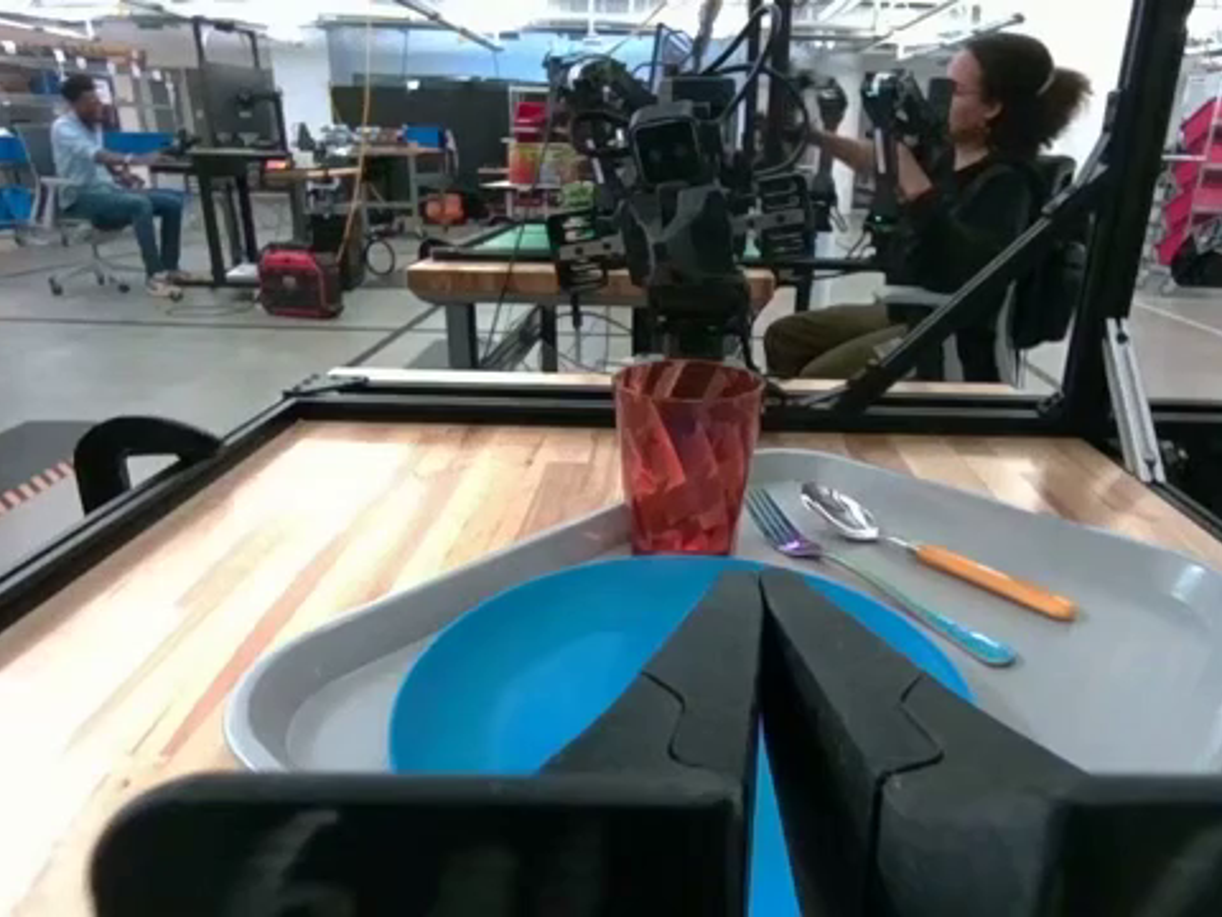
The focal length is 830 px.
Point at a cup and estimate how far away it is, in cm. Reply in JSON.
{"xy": [696, 497], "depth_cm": 49.0}
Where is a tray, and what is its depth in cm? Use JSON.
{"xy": [1126, 689], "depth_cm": 40.7}
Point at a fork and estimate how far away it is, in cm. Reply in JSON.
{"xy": [780, 533], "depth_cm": 55.1}
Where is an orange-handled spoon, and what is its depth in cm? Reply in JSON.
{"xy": [826, 500], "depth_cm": 59.3}
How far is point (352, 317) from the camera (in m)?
4.992
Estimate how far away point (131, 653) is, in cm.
41.6
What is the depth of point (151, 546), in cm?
52.6
